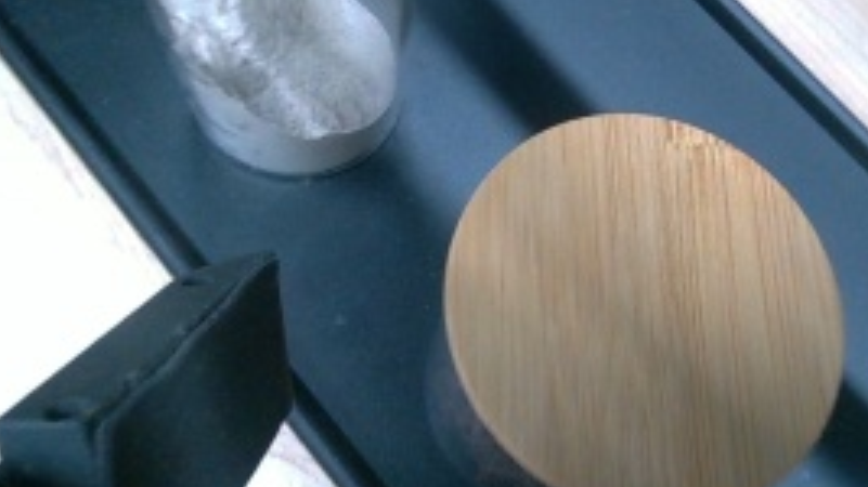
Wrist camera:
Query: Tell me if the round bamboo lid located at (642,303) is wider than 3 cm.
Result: Yep
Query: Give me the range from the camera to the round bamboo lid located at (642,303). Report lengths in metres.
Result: 0.114 m
